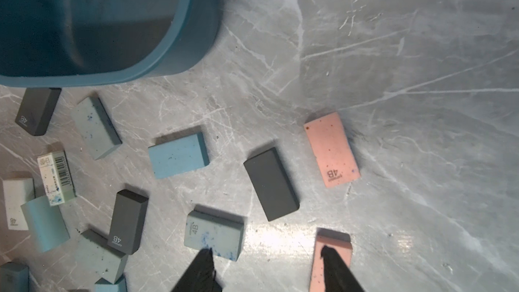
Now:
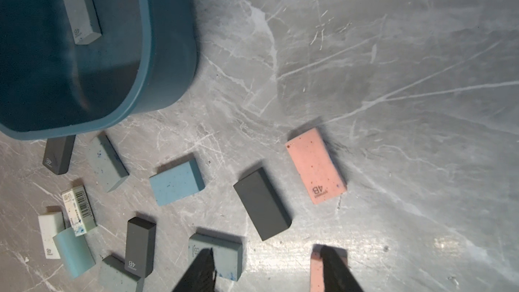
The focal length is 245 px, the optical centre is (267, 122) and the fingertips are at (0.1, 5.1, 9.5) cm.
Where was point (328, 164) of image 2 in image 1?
[346, 149]
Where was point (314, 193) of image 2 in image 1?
[328, 177]
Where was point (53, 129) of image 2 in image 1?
[46, 78]
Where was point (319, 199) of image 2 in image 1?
[333, 183]
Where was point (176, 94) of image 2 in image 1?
[191, 61]
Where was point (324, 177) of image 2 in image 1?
[340, 161]
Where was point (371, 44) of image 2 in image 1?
[399, 37]
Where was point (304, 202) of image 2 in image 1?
[314, 186]
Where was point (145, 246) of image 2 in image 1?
[135, 221]
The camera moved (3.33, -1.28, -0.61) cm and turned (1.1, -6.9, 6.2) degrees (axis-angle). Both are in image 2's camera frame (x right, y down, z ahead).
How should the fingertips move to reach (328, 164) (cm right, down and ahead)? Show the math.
Match in image 1: (346, 149)
Lens distortion: small
With the camera's turn undone = (346, 149) rotated by (-1.1, 6.9, -6.2) degrees = (383, 144)
Disparity in x = 383 - 328 = 55 px
Pixels from centre = 383 - 267 = 116 px
Depth = (focal length * move right - pixels from centre * move ahead) / disparity = (245 * 3.33 - 116 * (-0.61)) / 55 = (815.85 - (-70.76)) / 55 = 886.61 / 55 = 16.1 cm
Right of the camera ~ 4.0 cm
Down from the camera ~ 2.5 cm
Offset = (right, down, depth) - fingertips = (4.0, 2.5, 16.1) - (0.1, 5.1, 9.5) = (3.9, -2.6, 6.6) cm
If I closed now, would that point be between the fingertips? no
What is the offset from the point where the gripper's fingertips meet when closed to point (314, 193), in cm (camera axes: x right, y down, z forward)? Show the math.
Match in image 1: (328, 177)
Lens distortion: small
With the camera's turn undone = (328, 177) rotated by (-1.1, 6.9, -6.2) degrees = (367, 175)
Disparity in x = 367 - 314 = 53 px
Pixels from centre = 367 - 267 = 100 px
Depth = (focal length * move right - pixels from centre * move ahead) / disparity = (245 * 3.33 - 100 * (-0.61)) / 53 = (815.85 - (-61)) / 53 = 876.85 / 53 = 16.5 cm
Right of the camera ~ 3.1 cm
Down from the camera ~ 4.5 cm
Offset = (right, down, depth) - fingertips = (3.1, 4.5, 16.5) - (0.1, 5.1, 9.5) = (3.0, -0.6, 7.0) cm
If I closed now, would that point be between the fingertips? no
